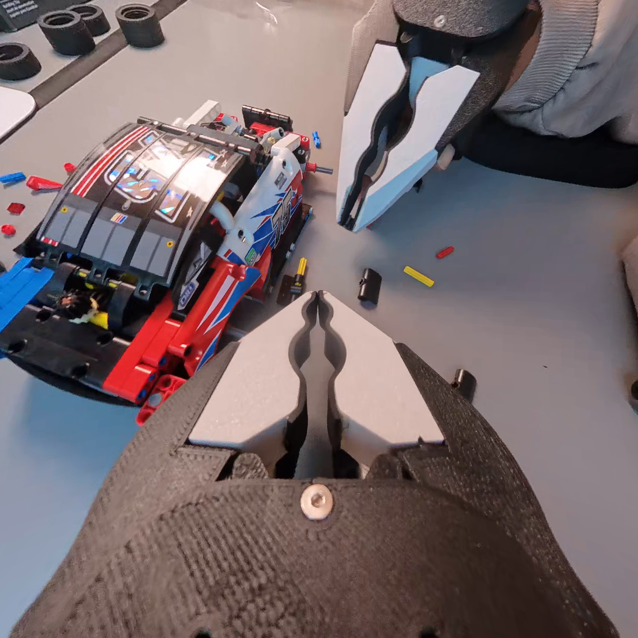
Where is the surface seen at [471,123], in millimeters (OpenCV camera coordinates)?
(85, -109, 149)

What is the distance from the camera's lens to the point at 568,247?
22.0 centimetres

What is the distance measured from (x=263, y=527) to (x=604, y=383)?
233 millimetres

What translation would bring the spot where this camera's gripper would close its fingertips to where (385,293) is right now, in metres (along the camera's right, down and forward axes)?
(0.048, -0.004, 0.042)

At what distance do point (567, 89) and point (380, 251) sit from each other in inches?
8.01

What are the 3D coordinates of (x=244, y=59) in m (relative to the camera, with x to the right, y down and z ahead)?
(-0.087, -0.303, 0.312)

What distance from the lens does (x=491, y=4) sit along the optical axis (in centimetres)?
13.6

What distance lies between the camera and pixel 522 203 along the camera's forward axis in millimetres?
239

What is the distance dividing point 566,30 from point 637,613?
352 millimetres

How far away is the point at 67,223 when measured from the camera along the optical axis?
128 millimetres

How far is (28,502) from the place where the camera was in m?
0.135

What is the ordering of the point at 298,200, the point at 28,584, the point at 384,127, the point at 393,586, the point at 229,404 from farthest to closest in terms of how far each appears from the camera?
the point at 298,200 → the point at 384,127 → the point at 28,584 → the point at 229,404 → the point at 393,586

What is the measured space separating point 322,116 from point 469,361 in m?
0.274

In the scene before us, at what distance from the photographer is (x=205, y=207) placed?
129 millimetres

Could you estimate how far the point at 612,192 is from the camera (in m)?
0.249

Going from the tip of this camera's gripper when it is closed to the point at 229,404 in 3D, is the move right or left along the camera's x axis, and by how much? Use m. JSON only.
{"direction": "left", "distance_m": 0.024}

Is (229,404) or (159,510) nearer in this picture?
(159,510)

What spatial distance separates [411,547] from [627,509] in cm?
19.4

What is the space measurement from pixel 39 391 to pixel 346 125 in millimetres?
244

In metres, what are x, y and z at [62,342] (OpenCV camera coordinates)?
(-0.115, 0.011, 0.120)

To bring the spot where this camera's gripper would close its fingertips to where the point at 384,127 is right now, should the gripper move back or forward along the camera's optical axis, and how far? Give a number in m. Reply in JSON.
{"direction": "forward", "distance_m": 0.026}

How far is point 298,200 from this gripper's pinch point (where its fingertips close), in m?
0.095

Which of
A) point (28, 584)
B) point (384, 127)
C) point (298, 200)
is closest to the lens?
point (28, 584)

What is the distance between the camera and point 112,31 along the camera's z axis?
323 millimetres

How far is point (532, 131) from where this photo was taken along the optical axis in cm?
25.1

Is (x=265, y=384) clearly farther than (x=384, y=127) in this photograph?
No

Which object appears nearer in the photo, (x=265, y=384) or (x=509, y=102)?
(x=265, y=384)
